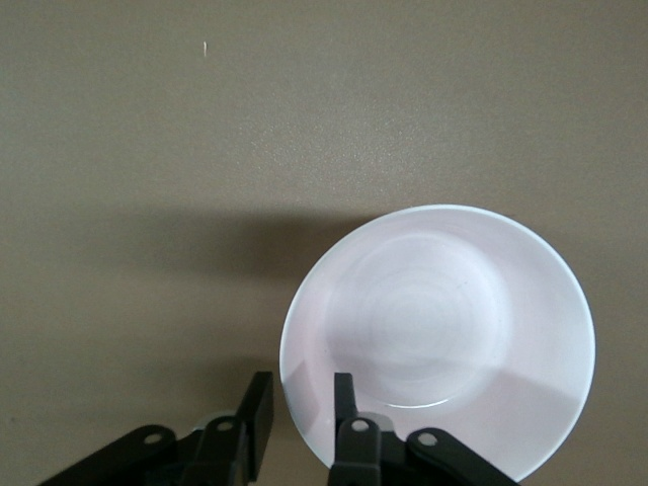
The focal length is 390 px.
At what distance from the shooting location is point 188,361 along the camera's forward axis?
19.4cm

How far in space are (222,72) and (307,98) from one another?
0.040 m

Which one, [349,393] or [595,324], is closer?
[349,393]

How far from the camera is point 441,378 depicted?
0.193 metres

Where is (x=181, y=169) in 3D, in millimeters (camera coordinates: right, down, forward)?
(-67, -36, 181)

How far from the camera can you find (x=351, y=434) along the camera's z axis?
0.113m

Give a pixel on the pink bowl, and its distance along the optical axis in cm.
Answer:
(434, 324), 18.9 cm

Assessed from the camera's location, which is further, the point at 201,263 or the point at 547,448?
the point at 201,263

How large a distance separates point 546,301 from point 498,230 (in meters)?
0.038

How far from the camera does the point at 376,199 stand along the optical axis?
182 mm

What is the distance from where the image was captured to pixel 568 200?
0.182 m

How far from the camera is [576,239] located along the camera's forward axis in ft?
0.607

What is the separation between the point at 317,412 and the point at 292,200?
94 mm

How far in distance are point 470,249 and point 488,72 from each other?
0.262 ft

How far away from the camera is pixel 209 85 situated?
175 millimetres

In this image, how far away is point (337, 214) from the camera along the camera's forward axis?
0.184m

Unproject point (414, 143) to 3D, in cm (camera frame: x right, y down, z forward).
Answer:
(4.0, -4.8, 17.9)
